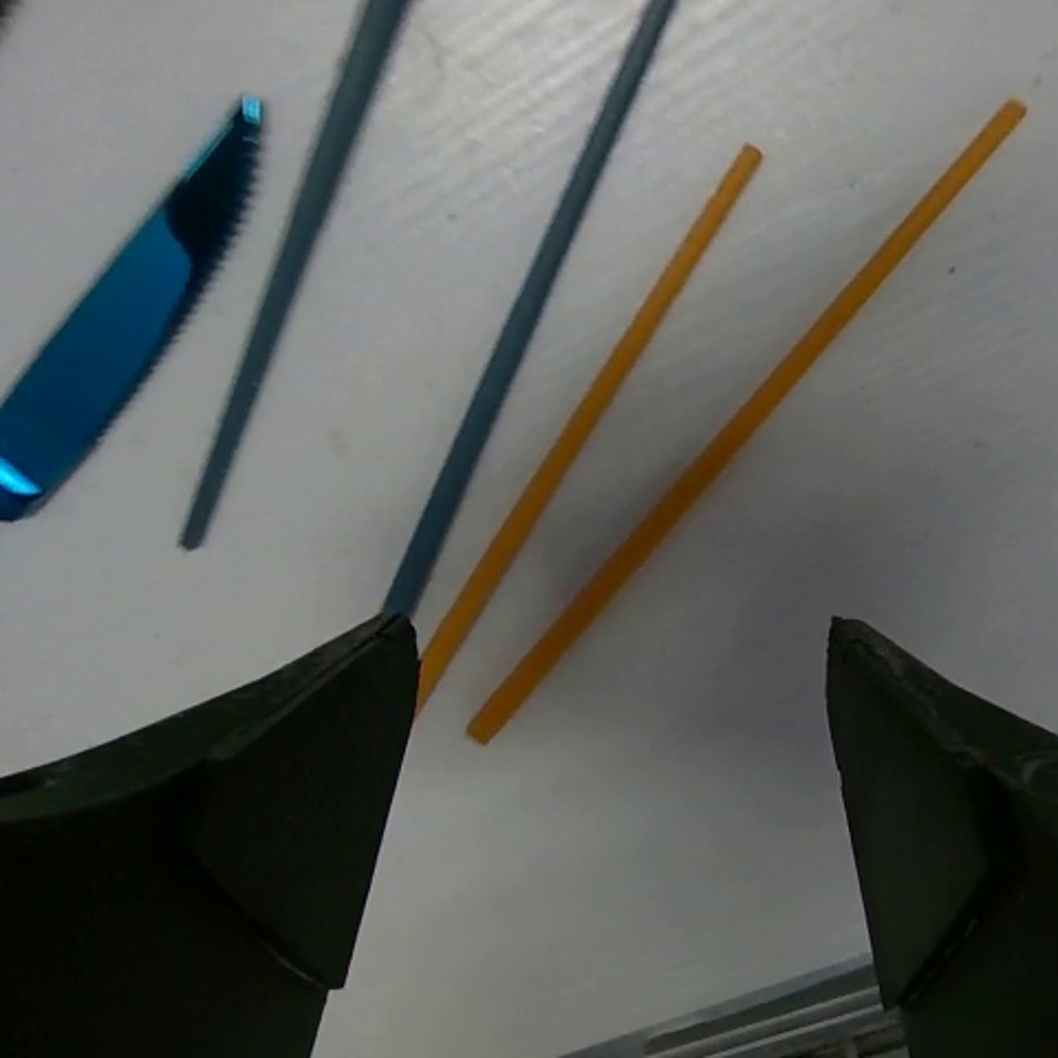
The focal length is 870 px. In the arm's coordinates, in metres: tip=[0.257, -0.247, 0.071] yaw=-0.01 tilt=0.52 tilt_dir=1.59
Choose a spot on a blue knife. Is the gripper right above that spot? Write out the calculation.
Blue knife: at (93, 364)
Going straight down, the gripper lands at: (633, 524)
Offset right in the image ≈ -0.121 m
Offset up in the image ≈ 0.037 m
Image right, in the arm's axes = (cos(yaw), sin(yaw)) = (cos(-0.01), sin(-0.01)) = (1.000, -0.010)
Image up, in the arm's axes = (-sin(yaw), cos(yaw)) = (0.010, 1.000)
Move = offset right × image right + offset up × image up = -0.121 × (1.000, -0.010) + 0.037 × (0.010, 1.000) = (-0.121, 0.038) m
Target = tip + move = (0.257, -0.247) + (-0.121, 0.038) = (0.136, -0.209) m
Distance to move = √((-0.121)² + 0.038²) = 0.127 m
Lined up (within 0.02 m)? 0.127 ≥ 0.02, so no
